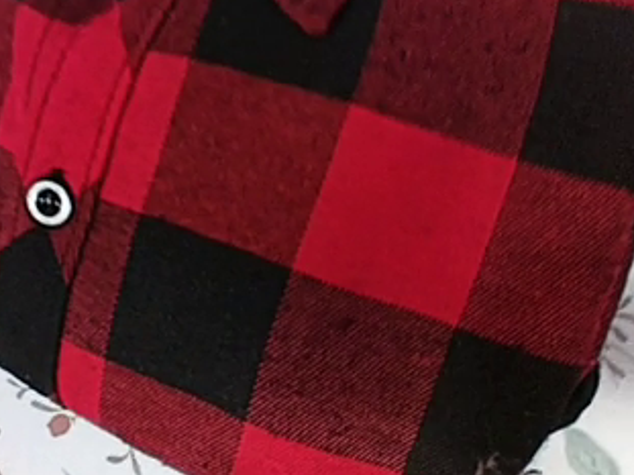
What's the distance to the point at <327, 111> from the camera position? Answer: Approximately 15 cm.
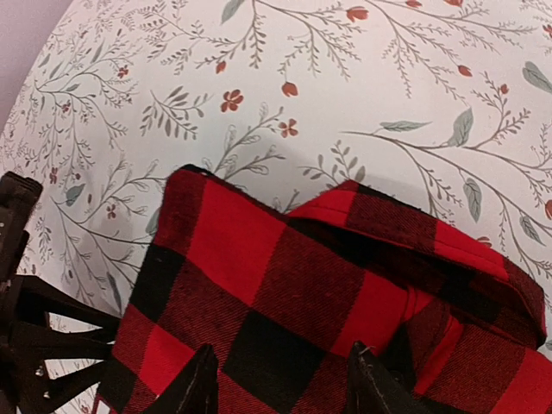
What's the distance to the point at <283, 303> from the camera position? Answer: Approximately 12 cm.
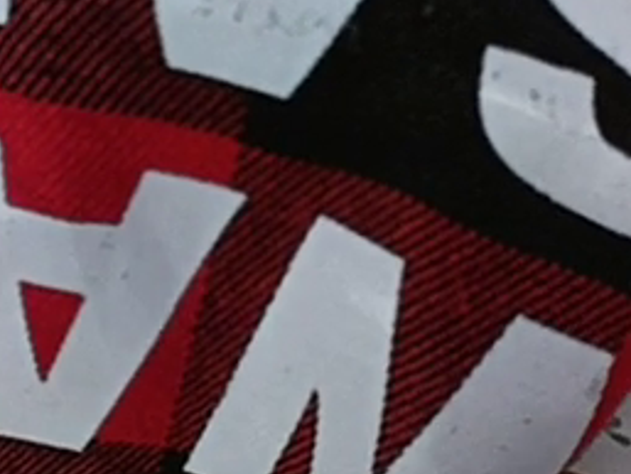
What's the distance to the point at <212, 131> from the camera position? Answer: Approximately 7 cm.
